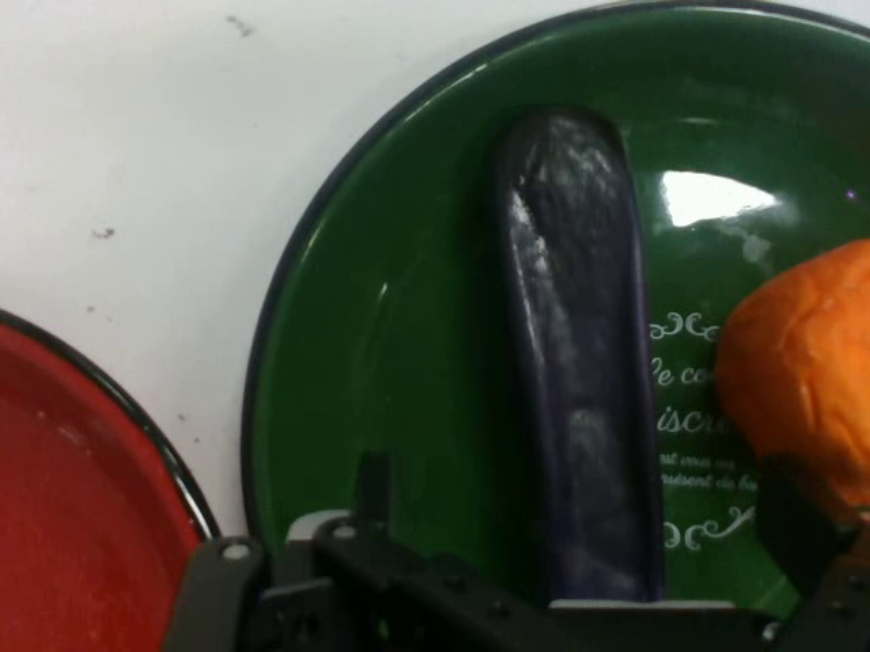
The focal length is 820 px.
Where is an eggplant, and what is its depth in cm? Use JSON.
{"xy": [566, 209], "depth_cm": 21.2}
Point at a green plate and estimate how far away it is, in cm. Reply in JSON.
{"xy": [738, 102], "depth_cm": 23.3}
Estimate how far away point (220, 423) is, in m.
0.234
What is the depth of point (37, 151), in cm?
25.4
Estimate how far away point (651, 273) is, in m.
0.234
